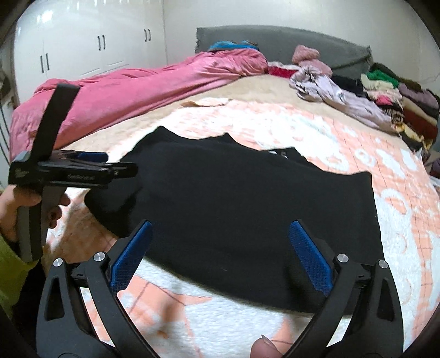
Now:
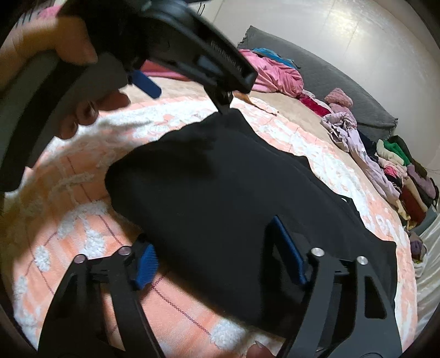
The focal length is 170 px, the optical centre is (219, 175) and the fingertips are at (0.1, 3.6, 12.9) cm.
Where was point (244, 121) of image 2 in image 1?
[168, 132]
